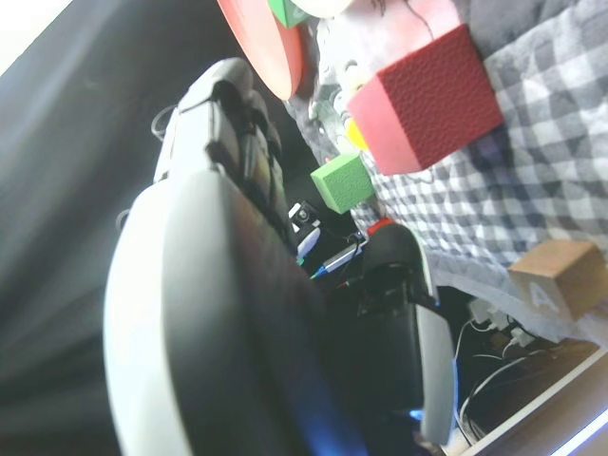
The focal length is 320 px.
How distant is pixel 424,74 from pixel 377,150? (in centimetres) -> 4.9 cm
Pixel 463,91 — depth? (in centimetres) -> 14.8 cm
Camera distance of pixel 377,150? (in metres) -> 0.185 m
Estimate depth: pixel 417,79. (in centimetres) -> 14.4 cm
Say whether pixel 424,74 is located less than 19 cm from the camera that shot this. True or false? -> true
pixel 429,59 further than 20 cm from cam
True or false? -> false
